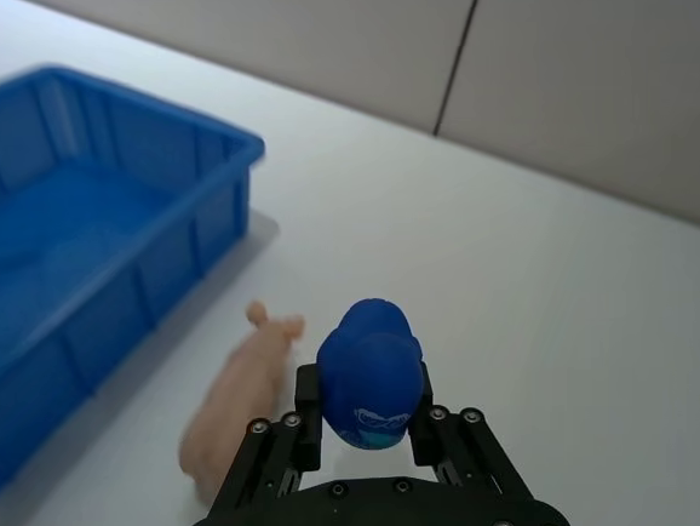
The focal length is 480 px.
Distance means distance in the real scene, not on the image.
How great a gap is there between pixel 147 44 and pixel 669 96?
1.775 feet

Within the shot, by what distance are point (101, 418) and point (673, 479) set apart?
30.0 centimetres

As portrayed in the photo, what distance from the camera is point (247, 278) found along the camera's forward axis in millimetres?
314

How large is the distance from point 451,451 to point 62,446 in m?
0.186

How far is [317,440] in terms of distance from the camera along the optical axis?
0.146m

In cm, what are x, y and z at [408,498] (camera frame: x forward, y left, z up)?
(10.9, -1.3, -5.4)

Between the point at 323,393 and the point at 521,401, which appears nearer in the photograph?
the point at 323,393

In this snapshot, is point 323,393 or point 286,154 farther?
point 286,154

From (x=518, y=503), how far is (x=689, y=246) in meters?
0.417

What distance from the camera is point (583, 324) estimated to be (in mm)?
331

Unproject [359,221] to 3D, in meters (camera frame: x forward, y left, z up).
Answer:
(0.375, -0.007, 0.033)

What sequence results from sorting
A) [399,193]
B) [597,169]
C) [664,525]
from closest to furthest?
[664,525]
[399,193]
[597,169]

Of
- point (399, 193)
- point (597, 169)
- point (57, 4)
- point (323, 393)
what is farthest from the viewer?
point (57, 4)

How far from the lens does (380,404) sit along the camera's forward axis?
14.8 centimetres

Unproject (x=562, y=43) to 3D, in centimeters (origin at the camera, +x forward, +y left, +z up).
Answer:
(40.7, -18.3, 18.9)

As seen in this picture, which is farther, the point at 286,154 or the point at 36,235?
the point at 286,154

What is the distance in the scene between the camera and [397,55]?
0.467m

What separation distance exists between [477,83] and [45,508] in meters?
0.452

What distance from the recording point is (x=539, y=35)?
41.1 centimetres

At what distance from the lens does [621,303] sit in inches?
13.84

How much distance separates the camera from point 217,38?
527mm

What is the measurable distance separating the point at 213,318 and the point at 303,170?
17.6cm

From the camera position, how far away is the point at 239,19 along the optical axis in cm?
50.4
